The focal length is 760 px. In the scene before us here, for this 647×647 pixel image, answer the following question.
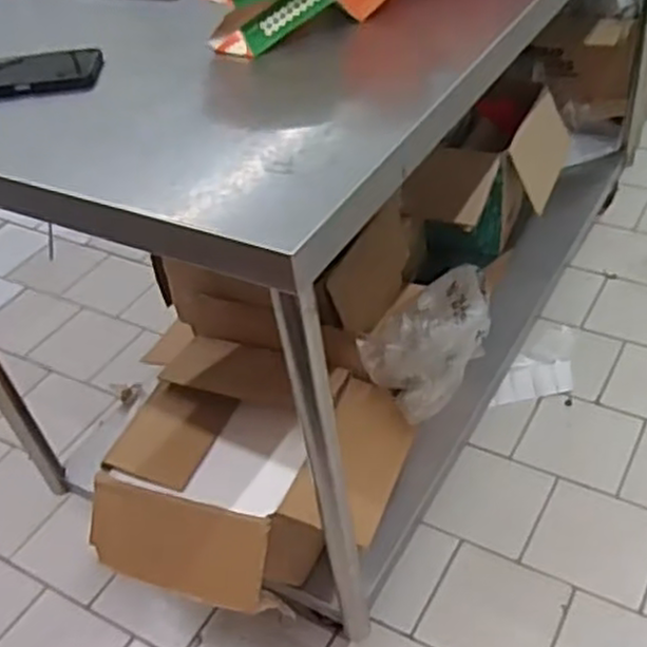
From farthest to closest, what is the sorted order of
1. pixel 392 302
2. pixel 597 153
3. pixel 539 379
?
pixel 597 153, pixel 539 379, pixel 392 302

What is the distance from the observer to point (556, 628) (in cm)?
117.6

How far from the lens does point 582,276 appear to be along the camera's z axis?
1.84 meters

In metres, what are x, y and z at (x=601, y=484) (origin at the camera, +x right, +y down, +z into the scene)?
(0.518, 0.302, 1.375)

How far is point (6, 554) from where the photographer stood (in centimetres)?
144.9

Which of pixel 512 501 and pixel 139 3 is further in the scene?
pixel 512 501

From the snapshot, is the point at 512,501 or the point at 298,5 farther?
the point at 512,501

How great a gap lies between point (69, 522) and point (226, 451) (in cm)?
52.7

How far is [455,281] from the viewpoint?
1201 mm

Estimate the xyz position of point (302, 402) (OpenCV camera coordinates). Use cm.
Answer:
(-2.0, 8.0, 75.6)

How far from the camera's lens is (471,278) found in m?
1.18

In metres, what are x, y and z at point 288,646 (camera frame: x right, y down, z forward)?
(-0.056, 0.533, 1.225)

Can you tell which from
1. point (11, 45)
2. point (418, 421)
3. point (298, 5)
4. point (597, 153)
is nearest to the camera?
point (298, 5)

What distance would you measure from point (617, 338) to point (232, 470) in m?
0.98

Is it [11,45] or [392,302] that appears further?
[392,302]

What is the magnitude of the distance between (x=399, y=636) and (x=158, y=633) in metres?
0.41

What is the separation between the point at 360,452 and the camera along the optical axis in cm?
104.2

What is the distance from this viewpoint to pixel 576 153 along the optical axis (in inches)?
75.39

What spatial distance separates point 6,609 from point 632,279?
152.0cm

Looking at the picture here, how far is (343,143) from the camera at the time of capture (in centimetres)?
96.8

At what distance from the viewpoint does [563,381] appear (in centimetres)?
157.9

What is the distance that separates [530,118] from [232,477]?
1.00 metres

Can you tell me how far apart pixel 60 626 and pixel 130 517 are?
1.512ft
